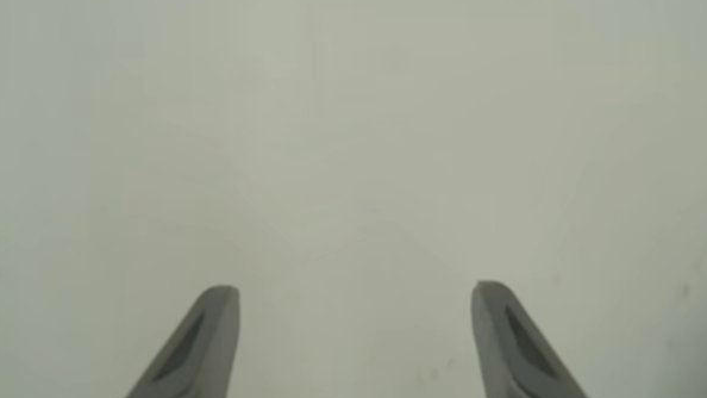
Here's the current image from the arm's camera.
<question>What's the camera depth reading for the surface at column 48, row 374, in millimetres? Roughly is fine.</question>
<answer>509</answer>
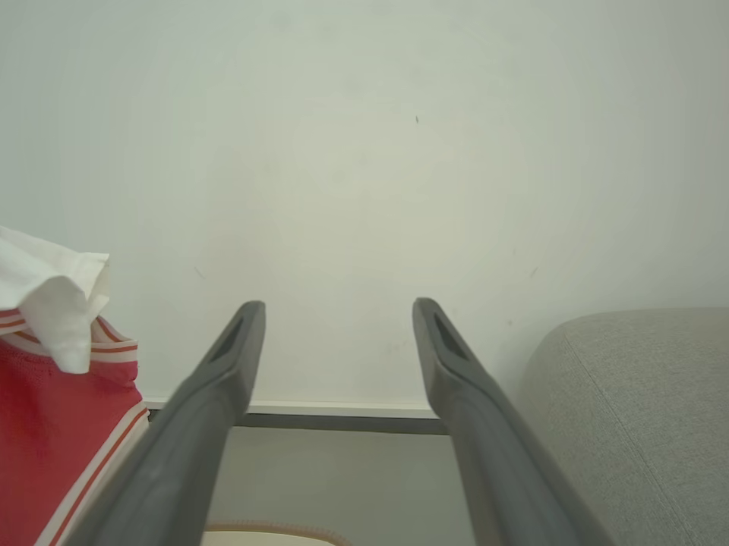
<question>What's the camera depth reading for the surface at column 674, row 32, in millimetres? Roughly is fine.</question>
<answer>465</answer>
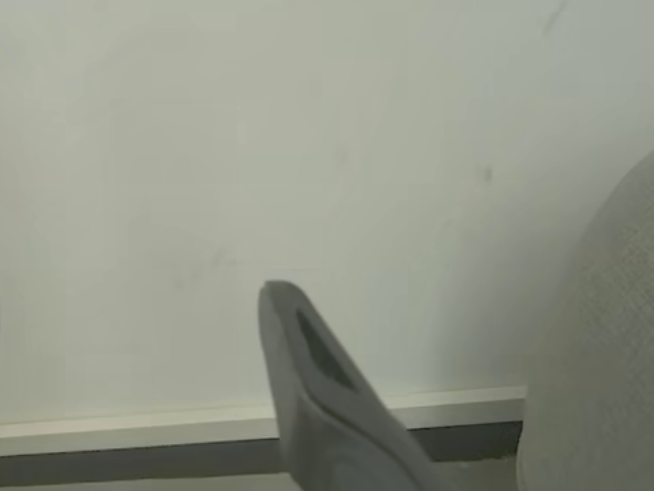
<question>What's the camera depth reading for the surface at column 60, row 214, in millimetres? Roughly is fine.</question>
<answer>408</answer>
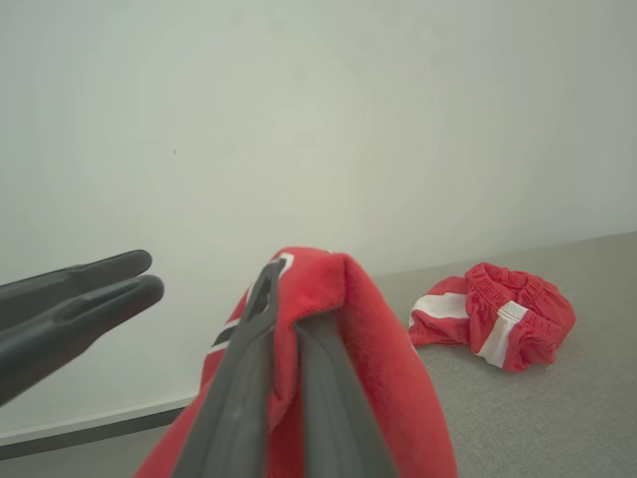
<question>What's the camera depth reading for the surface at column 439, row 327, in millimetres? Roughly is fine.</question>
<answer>357</answer>
